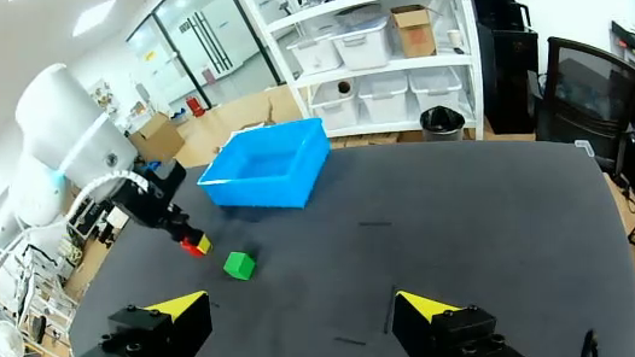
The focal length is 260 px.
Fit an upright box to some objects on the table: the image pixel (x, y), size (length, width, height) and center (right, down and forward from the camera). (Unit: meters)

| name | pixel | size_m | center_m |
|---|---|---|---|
| green cube | [239, 265] | [0.033, 0.032, 0.027] | [-0.114, 0.130, 0.346] |

